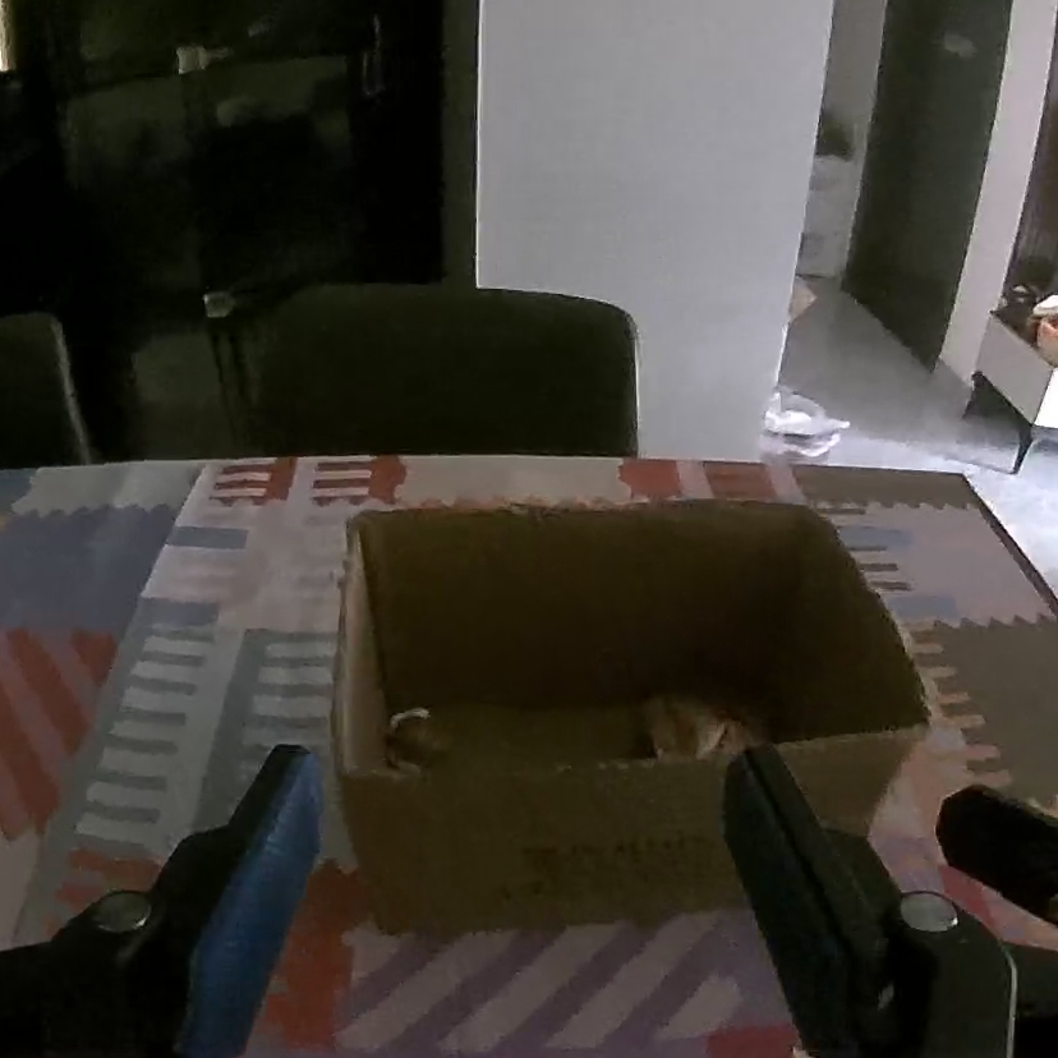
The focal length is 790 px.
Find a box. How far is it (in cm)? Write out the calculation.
Pixel: (529, 628)
Edges: (620, 507), (639, 919)
Span in pixels = sqrt((639 - 620)^2 + (919 - 507)^2) = 412 px
Actual span: about 20.1 cm
Depth = focal length * actual span / span in pixels = 790 * 20.1 / 412 = 38.5 cm
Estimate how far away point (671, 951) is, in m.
0.351
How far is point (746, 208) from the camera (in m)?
1.278
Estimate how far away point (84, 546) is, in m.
0.576
